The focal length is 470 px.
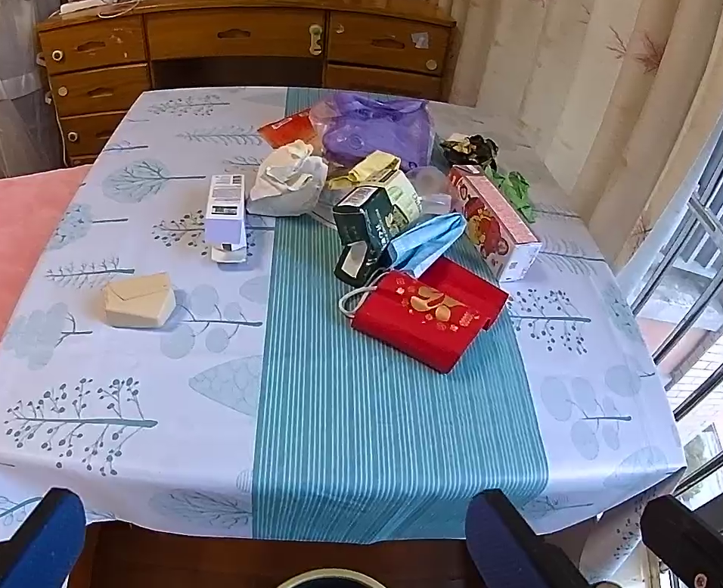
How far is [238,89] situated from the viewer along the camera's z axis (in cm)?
72.0

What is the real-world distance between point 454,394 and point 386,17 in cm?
111.3

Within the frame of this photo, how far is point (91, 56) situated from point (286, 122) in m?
0.92

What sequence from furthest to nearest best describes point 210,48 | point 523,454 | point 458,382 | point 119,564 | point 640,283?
point 210,48
point 119,564
point 640,283
point 458,382
point 523,454

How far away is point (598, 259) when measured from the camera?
54.4cm

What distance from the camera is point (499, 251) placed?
46.1cm

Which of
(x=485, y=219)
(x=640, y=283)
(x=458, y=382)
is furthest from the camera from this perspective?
(x=640, y=283)

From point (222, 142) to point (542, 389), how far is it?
0.49 metres

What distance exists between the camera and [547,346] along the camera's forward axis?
1.390 ft

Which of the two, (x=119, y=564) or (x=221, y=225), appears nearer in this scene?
(x=221, y=225)

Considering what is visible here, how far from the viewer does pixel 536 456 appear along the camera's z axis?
1.118ft

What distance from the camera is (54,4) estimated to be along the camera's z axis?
3.528 ft

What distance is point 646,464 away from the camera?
0.35 meters

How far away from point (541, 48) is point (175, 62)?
961 millimetres

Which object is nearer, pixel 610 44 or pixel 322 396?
pixel 322 396

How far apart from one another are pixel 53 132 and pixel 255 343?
1.40 meters

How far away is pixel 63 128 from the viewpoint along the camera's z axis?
3.951 ft

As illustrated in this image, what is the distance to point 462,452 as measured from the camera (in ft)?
1.09

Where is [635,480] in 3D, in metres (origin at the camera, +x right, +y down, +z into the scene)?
(0.266, 0.157, 0.357)

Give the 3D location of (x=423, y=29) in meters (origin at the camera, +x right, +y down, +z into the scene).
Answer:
(0.203, -0.732, 1.137)

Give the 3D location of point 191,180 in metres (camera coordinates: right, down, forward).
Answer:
(-0.194, -0.139, 0.517)

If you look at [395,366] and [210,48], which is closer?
[395,366]

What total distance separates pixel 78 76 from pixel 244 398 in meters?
1.29
